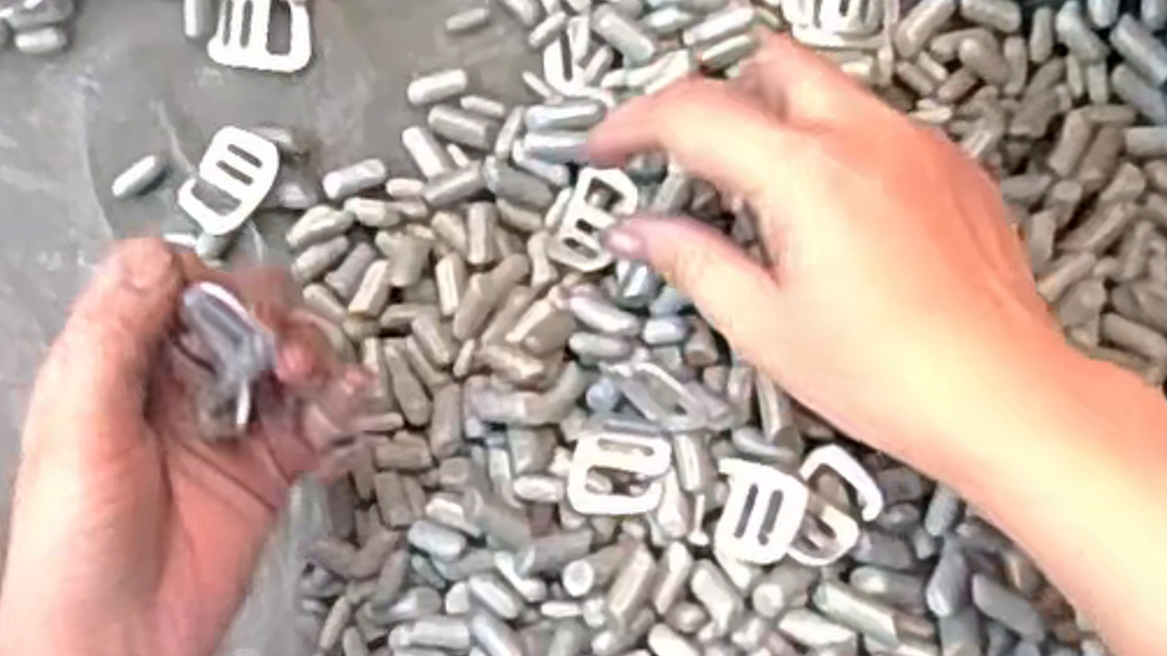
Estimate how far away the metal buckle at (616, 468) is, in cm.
37.0
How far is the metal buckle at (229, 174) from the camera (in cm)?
41.5
